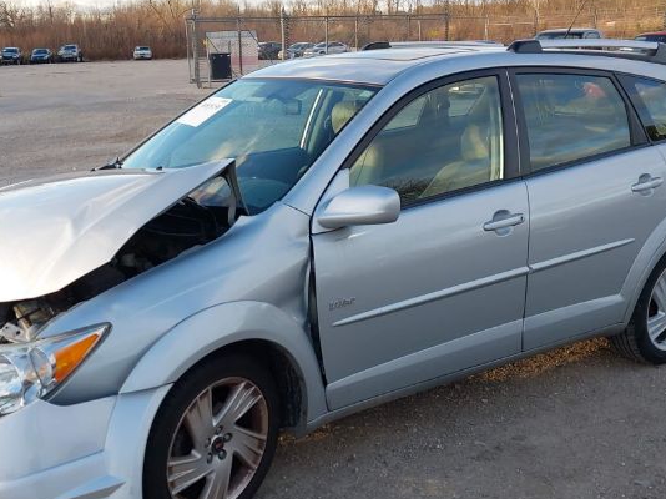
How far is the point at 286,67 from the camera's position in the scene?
4608 mm

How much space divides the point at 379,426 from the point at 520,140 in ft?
5.14

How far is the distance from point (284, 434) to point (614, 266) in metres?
2.00

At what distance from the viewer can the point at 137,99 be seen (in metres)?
26.1

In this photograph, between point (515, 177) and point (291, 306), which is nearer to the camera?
point (291, 306)

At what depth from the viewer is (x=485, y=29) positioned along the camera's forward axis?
3491cm

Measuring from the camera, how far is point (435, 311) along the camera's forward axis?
12.4ft

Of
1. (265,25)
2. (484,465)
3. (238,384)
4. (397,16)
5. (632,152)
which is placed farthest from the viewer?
(265,25)

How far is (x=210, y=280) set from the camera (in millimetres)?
3106

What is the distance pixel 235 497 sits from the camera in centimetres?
331

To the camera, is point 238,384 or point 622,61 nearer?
point 238,384

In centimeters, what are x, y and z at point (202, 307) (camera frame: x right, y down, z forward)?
(-48, 21, 304)

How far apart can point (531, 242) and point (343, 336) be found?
115 cm

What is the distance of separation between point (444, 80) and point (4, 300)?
2.21 metres

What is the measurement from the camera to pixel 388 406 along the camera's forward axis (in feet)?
14.4

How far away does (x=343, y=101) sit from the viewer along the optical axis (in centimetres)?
391

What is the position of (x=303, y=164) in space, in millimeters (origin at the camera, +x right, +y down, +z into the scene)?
(-128, -367, 3646)

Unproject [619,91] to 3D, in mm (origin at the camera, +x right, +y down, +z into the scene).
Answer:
(1558, -855, 4688)

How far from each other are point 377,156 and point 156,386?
4.75 ft

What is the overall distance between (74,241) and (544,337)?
246 centimetres

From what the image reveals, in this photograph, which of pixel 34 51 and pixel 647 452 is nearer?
pixel 647 452

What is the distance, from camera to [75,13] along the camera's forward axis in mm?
75920

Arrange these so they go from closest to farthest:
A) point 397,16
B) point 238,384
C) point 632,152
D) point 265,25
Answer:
point 238,384
point 632,152
point 397,16
point 265,25
